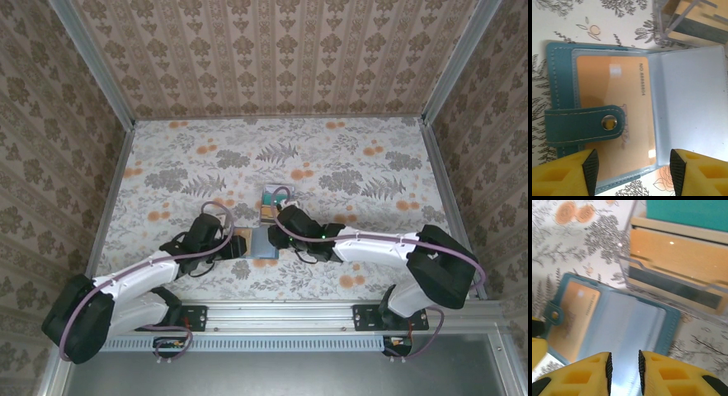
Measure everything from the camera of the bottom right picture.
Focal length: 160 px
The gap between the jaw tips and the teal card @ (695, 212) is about 4.5 inches.
